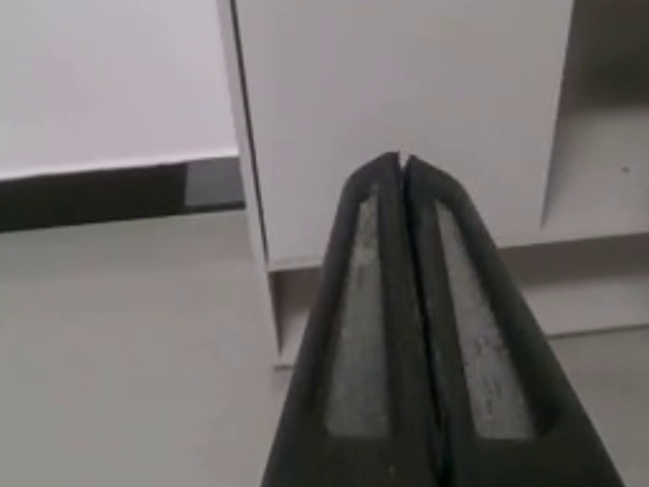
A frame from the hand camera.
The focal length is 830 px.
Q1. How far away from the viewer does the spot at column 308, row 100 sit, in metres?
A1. 0.533 m

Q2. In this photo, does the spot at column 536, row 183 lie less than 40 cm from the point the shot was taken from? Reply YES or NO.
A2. NO

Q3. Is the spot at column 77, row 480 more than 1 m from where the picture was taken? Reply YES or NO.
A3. NO

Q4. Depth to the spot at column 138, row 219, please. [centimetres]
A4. 83.7 cm

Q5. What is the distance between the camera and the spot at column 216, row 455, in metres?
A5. 0.652 m

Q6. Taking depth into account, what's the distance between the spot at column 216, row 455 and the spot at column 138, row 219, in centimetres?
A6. 28.6 cm

